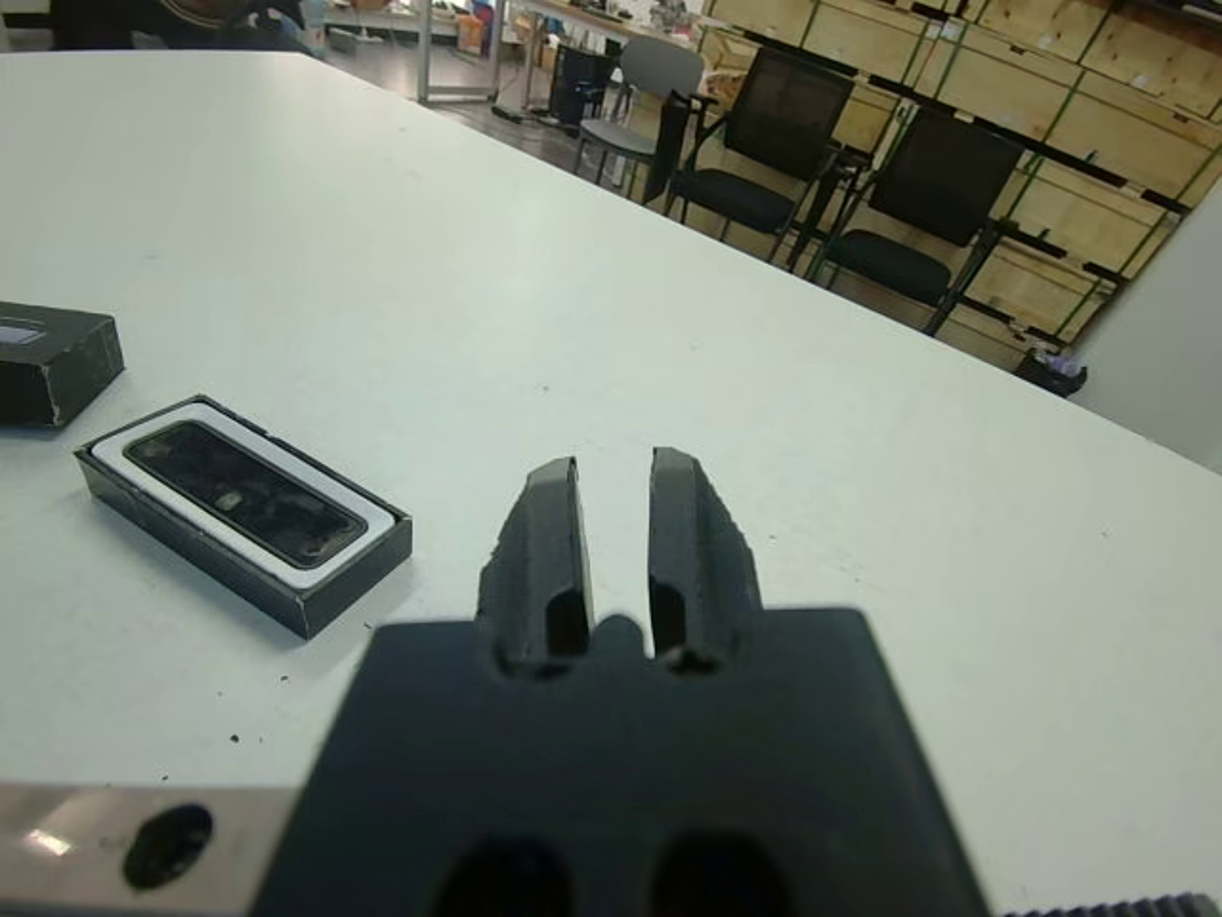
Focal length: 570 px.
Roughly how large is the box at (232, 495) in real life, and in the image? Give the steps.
Actual span ≈ 11.0 cm
Opposite edges: (126, 424), (371, 588)
Span in the image = √((371 - 126)² + (588 - 424)²) = 295 px
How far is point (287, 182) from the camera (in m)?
0.448
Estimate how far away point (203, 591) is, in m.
0.190
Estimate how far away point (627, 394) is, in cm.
34.7
